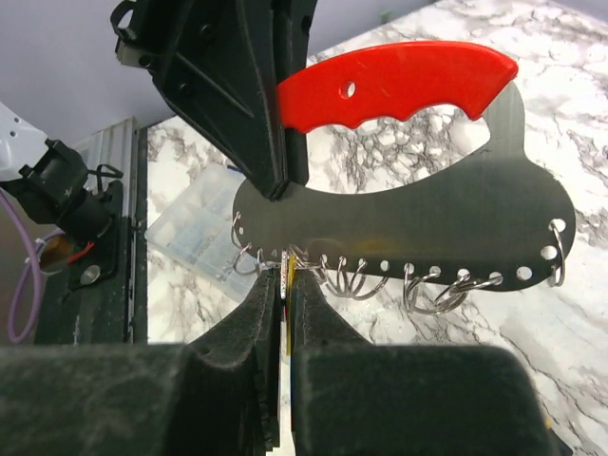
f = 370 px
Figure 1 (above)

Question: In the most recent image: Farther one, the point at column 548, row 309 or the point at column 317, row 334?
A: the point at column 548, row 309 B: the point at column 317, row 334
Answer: A

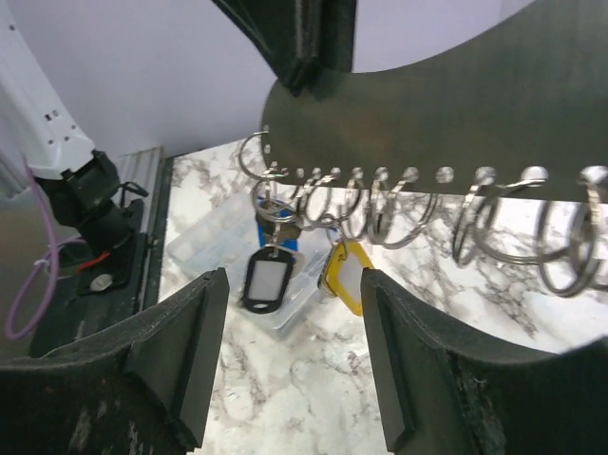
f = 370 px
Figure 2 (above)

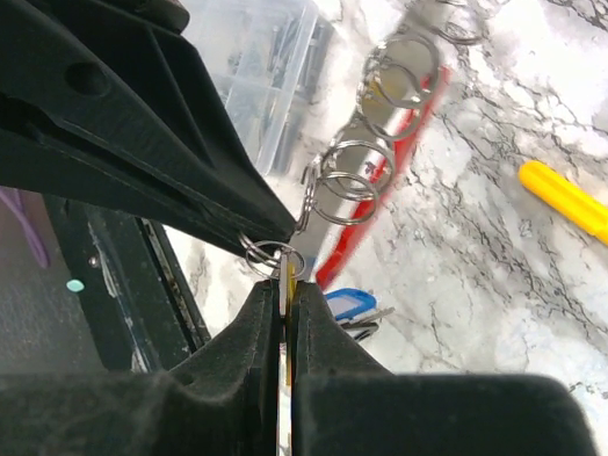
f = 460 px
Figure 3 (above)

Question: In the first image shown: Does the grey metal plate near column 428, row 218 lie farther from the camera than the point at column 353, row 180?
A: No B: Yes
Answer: A

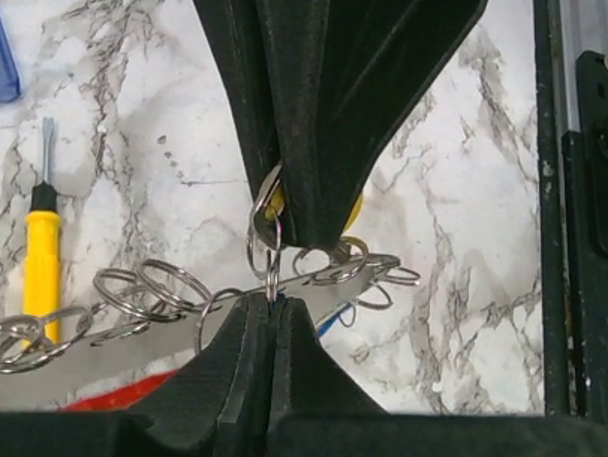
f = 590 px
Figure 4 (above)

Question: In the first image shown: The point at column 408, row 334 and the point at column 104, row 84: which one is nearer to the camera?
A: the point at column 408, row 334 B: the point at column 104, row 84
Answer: A

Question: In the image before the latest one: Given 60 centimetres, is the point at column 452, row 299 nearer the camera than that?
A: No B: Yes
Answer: B

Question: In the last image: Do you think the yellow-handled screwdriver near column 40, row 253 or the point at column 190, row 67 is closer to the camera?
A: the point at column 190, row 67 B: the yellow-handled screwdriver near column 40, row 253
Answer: B

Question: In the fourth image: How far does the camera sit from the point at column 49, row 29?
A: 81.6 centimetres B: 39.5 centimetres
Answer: B

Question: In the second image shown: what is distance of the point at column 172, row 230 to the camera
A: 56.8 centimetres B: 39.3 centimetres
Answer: A

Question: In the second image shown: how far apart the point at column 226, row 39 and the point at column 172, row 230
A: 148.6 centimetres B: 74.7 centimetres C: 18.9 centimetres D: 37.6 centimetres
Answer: D

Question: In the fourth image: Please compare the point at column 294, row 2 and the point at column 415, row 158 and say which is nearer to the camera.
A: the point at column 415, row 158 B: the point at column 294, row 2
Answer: B

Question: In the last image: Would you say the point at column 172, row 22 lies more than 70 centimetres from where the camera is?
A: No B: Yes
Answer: A

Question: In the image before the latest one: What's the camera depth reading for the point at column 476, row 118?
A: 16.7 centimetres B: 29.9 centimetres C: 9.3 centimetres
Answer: B

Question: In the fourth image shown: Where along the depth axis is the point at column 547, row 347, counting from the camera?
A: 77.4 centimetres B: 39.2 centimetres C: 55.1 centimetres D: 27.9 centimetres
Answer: B

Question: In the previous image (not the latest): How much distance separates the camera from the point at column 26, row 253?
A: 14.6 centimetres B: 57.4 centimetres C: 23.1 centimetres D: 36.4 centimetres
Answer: B

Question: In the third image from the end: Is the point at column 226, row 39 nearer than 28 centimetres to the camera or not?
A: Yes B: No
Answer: B

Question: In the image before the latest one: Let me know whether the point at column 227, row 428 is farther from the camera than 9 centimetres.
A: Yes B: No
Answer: B

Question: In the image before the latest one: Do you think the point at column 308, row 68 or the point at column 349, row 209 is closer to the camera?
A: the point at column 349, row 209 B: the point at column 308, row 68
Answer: A

